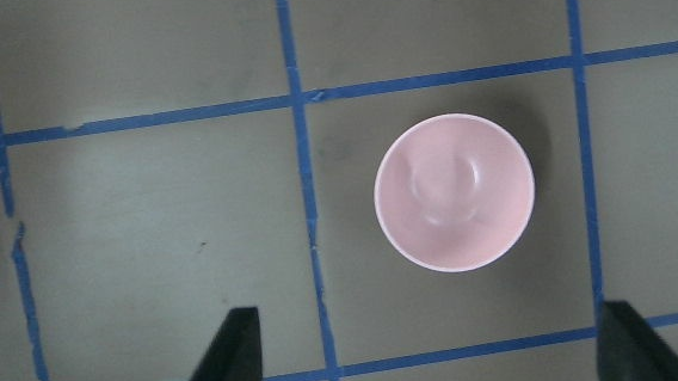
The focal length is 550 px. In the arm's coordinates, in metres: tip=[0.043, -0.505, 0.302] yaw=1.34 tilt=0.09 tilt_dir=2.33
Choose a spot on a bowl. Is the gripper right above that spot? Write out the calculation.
Bowl: pixel (455, 190)
Spot straight below the gripper: (386, 185)
Offset right in the image ≈ 0.058 m
Offset up in the image ≈ -0.012 m
Image right, in the arm's axes = (cos(yaw), sin(yaw)) = (cos(1.34), sin(1.34)) = (0.229, 0.973)
Image up, in the arm's axes = (-sin(yaw), cos(yaw)) = (-0.973, 0.229)
Move = offset right × image right + offset up × image up = 0.058 × (0.229, 0.973) + (-0.012) × (-0.973, 0.229) = (0.025, 0.054) m
Goal = tip + move = (0.043, -0.505) + (0.025, 0.054) = (0.068, -0.451) m
Length of the move = √(0.025² + 0.054²) = 0.060 m
Lined up (within 0.02 m)? 0.060 ≥ 0.02, so no
